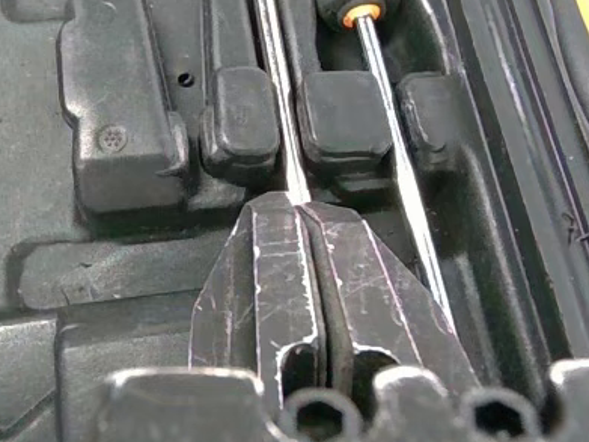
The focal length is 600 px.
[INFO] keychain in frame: No.
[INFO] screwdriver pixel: (277, 70)
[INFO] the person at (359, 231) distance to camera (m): No person in view.
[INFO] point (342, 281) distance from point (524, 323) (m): 0.060
